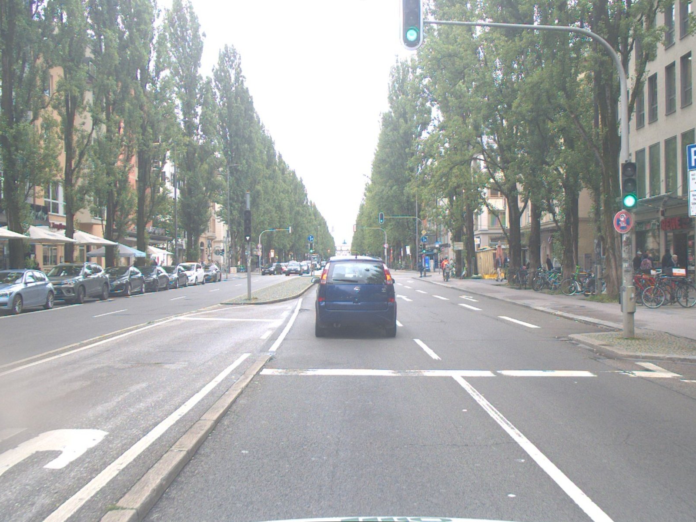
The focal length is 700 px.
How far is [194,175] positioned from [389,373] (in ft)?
215

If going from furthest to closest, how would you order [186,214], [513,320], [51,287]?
[186,214]
[51,287]
[513,320]

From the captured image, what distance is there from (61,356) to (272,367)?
3.53m

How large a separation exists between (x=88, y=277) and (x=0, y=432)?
25014 millimetres

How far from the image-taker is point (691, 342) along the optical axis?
1284 cm

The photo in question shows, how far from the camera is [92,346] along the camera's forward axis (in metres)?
12.3

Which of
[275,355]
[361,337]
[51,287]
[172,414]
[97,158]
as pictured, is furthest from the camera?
[97,158]

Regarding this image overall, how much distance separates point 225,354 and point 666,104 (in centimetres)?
3256

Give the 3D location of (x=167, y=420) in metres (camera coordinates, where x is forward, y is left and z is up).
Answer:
(6.38, 1.63, -1.38)

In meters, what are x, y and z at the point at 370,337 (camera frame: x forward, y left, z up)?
(13.98, -0.46, -1.45)

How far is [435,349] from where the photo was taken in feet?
40.3

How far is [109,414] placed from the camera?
265 inches

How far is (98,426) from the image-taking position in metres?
6.23

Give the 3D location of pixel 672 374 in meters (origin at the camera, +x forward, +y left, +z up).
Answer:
(9.68, -4.51, -1.50)

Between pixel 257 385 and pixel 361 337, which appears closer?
pixel 257 385

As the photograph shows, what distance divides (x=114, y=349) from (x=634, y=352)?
8.63 meters

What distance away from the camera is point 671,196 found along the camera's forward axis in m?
36.1

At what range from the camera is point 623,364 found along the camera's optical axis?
10420 mm

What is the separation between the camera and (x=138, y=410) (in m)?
6.92

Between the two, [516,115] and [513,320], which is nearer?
[513,320]

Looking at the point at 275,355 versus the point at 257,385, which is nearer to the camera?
the point at 257,385

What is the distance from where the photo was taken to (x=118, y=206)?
49.4m

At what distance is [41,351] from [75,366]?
3016mm
